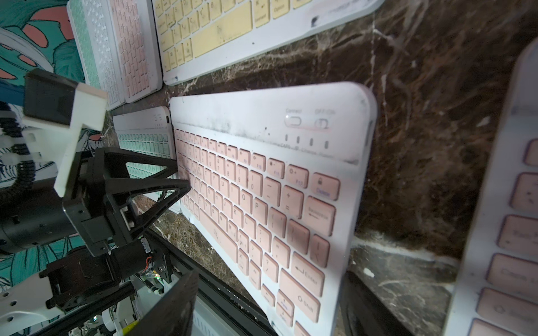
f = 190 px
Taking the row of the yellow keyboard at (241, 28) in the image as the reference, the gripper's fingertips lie below it.
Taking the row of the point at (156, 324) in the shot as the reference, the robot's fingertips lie above it.
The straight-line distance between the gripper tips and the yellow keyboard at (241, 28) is 0.168 m.
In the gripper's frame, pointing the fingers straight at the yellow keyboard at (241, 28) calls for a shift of 0.021 m to the left and 0.116 m up.
